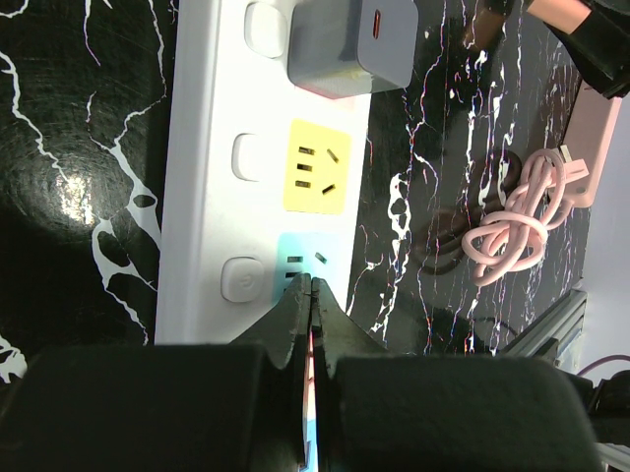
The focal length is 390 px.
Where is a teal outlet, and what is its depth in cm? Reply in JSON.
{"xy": [305, 253], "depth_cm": 15.2}
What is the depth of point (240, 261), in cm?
13.2
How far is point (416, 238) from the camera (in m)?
0.266
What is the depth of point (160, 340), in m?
0.138
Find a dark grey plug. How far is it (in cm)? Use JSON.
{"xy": [352, 46], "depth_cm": 11.3}
